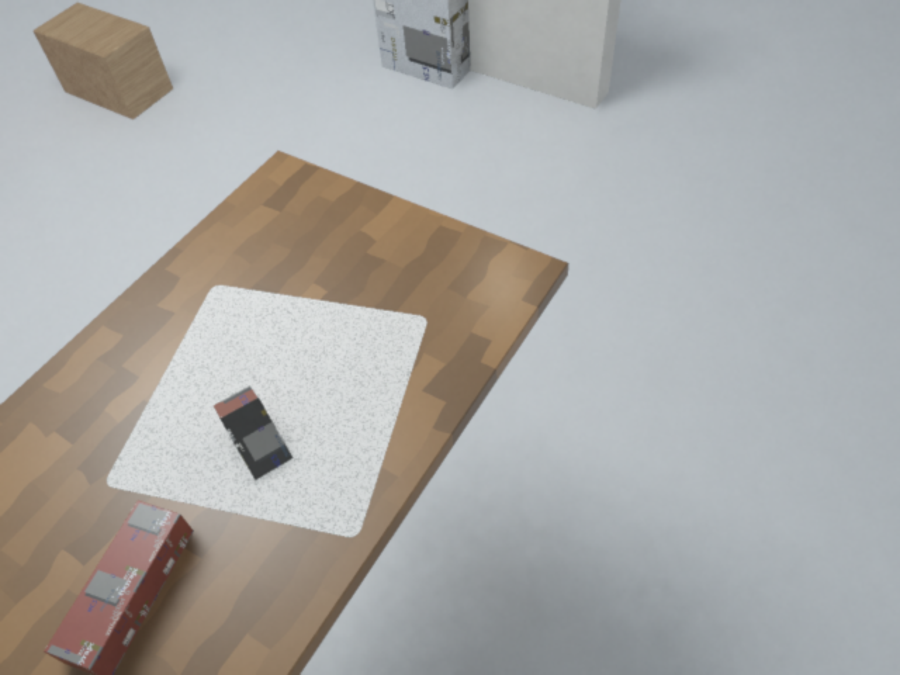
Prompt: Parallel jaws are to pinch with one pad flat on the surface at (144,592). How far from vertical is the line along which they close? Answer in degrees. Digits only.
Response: 89

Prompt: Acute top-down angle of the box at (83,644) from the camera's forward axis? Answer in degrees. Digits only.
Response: 23

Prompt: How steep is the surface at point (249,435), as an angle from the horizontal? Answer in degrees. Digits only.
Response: 38

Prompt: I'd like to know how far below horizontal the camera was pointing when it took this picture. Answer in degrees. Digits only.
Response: 53

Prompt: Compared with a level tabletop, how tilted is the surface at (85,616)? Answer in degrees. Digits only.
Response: 0

